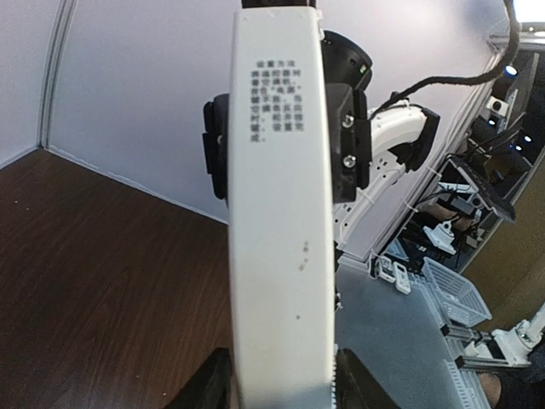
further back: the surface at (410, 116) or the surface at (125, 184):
The surface at (125, 184).
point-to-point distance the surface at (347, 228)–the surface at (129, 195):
48.6cm.
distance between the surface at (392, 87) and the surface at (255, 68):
61.2cm.
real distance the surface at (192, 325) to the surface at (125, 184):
40.9cm.
